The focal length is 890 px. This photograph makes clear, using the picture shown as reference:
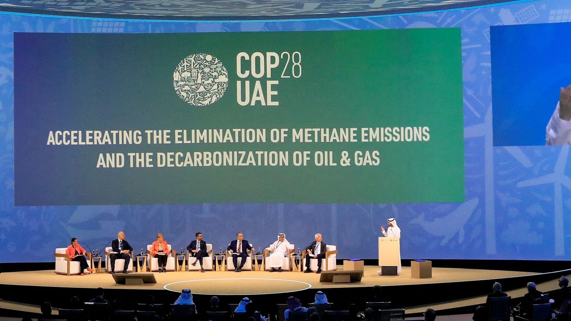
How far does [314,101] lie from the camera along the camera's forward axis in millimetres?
19063

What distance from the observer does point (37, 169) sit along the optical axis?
18675 millimetres

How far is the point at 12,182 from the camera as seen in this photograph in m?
18.8

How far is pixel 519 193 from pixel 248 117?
19.6ft

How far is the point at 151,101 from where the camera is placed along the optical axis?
18944 millimetres

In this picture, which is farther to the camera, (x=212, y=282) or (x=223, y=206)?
(x=223, y=206)

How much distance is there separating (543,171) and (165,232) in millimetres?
8139

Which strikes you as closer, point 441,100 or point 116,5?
point 116,5

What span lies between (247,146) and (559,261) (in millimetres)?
6988

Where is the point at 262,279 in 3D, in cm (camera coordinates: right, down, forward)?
(-45, 227, 1706)

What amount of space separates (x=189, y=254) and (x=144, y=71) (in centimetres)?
401

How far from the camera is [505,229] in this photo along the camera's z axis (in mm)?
19145

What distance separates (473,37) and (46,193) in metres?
9.61

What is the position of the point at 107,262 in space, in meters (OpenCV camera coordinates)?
(-3.60, 2.07, 17.93)

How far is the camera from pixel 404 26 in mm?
19249

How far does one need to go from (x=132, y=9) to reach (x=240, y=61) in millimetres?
3255

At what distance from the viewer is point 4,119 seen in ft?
61.5

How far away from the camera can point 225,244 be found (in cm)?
1945

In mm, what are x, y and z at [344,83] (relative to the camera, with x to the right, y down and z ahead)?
(1232, -1618, 19058)

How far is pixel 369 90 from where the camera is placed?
19.1 m

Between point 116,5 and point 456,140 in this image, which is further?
point 456,140
